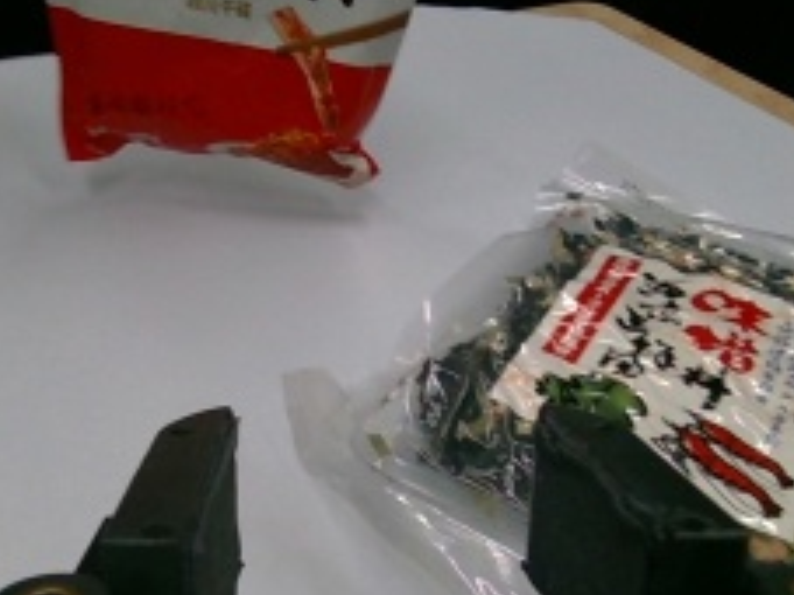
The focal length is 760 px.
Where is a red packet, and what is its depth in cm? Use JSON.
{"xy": [229, 75], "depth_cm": 31.4}
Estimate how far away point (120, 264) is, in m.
0.33
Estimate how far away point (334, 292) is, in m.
0.32
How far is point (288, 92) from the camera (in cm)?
31.6
